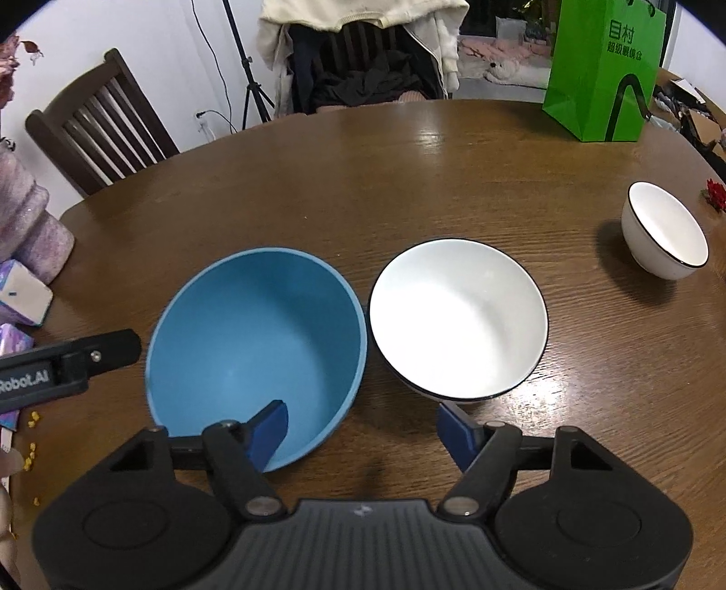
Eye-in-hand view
**How far is the blue bowl seen at x=252, y=336 from where the picture was taken (centimetres)?**
25.4

**Which of the two, pixel x=641, y=200 or pixel x=452, y=465, is further from the camera?**
pixel x=641, y=200

**the depth at pixel x=388, y=404 (centimetres)?**
24.1

**How far away does the white bowl seen at x=458, y=317 sit from the point where this was shot (centimetres)?**
25.0

**Straight-line distance, the white bowl seen at x=458, y=317 to the blue bowl seen at x=252, y=336 (centimetres)?**
15.9

**Checking: how far is pixel x=98, y=302 from my camera right now (centimetres)?**
32.3

**For this image, determine the depth of pixel x=427, y=477. Measure in centimetres.**
21.4

**From this vantage point, how far off is pixel x=183, y=139 (centimetres)?**
102.2

